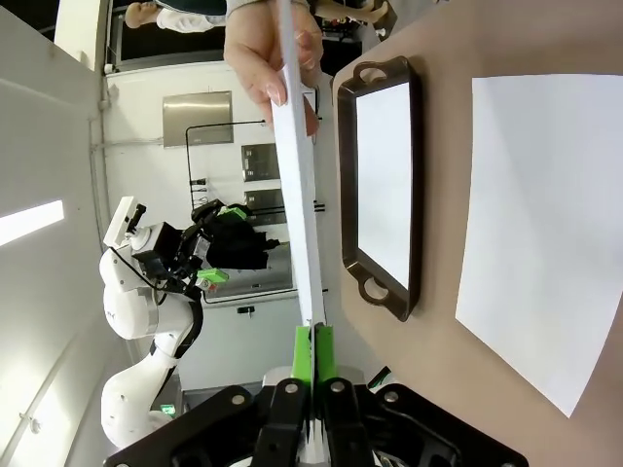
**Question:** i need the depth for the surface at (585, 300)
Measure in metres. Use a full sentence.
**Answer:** The photo places the surface at (585, 300) at a depth of 0.229 metres.

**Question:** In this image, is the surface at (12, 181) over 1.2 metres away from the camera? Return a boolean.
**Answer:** true

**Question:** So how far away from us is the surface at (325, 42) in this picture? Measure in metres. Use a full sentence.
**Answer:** From the look of it, the surface at (325, 42) is 2.299 metres from the camera.

